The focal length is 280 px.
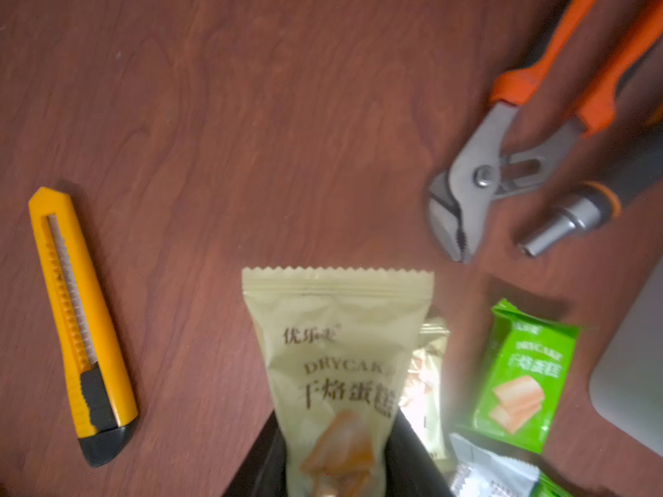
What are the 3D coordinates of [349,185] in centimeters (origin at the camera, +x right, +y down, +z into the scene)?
(1.1, -3.5, 16.7)

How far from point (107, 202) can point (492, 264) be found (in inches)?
9.34

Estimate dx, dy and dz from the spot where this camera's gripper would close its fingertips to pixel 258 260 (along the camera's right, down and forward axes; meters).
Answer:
(-0.047, -0.045, 0.077)

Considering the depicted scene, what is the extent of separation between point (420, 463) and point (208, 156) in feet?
0.571

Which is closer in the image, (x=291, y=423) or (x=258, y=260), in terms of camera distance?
(x=291, y=423)

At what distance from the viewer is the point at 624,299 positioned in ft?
0.533

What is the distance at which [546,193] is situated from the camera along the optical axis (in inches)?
6.38

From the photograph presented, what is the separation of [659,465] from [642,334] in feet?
0.291

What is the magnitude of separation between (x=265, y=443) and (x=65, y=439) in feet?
0.659

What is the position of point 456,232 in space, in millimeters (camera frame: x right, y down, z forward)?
(70, -8, 155)

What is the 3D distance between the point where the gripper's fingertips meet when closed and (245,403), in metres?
0.106

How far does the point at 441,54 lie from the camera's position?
0.162 metres

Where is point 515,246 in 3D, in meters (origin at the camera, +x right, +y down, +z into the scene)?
(0.111, -0.001, 0.164)

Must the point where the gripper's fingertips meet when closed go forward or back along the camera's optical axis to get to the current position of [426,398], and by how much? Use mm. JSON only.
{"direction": "forward", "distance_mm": 59}

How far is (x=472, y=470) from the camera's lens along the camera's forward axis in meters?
0.157

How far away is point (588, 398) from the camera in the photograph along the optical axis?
16.6 cm

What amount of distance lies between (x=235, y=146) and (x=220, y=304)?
0.090 m

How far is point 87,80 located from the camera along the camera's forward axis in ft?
0.566

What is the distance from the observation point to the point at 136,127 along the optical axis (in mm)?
172

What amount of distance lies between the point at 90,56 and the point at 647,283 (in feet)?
1.168

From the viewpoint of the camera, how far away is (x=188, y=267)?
173 millimetres

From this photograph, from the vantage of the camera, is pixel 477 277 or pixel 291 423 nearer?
pixel 291 423

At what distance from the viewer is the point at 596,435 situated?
0.167m

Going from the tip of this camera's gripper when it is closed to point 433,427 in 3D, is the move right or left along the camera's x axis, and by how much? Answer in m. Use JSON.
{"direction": "right", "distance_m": 0.055}

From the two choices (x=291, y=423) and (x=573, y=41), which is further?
(x=573, y=41)
